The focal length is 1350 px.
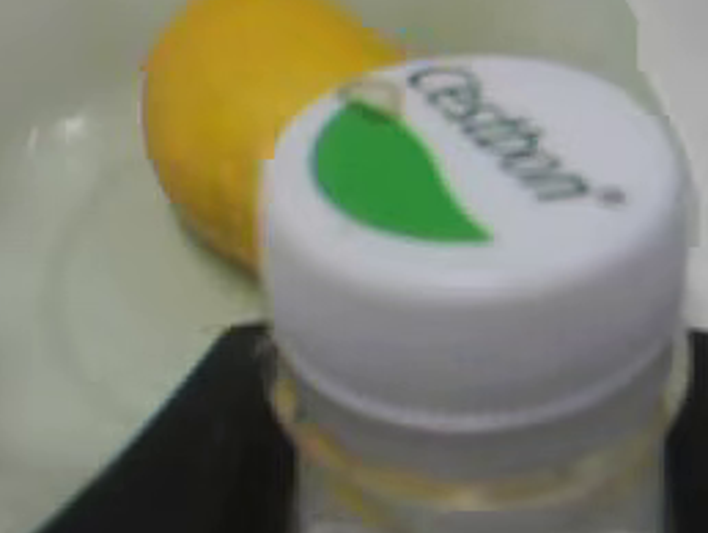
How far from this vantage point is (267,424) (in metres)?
0.10

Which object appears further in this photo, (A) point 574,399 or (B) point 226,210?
(B) point 226,210

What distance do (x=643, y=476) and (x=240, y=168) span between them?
0.692 feet

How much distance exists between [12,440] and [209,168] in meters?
0.07

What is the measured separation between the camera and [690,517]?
0.355 feet

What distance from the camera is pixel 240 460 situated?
0.323 ft

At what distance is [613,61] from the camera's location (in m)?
0.31

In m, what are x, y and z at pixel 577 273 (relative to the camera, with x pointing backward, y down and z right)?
(-0.086, 0.000, 0.014)

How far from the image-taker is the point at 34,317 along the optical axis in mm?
337

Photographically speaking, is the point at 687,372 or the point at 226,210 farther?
the point at 226,210

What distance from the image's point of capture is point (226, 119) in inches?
12.06

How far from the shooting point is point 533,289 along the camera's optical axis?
0.09 m

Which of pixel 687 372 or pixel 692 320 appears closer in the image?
pixel 687 372

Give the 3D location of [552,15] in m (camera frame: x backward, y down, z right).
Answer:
(-0.328, -0.062, 0.049)

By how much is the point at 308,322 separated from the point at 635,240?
0.02 m

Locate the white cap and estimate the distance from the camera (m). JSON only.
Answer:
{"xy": [473, 193], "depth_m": 0.091}

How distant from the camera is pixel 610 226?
88 mm
